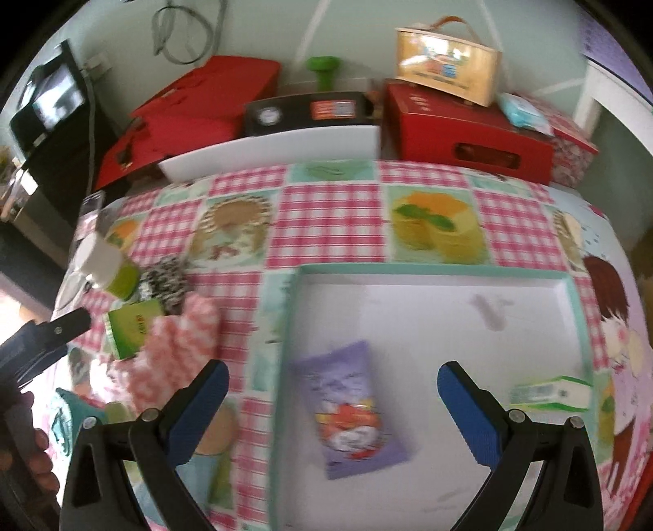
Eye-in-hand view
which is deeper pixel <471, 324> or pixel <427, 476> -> Pixel <471, 324>
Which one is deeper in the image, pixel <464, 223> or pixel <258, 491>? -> Pixel <464, 223>
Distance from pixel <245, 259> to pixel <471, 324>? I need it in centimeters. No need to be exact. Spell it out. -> Twenty-three centimetres
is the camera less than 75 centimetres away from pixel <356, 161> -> Yes
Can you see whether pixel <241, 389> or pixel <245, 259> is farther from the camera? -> Pixel <245, 259>
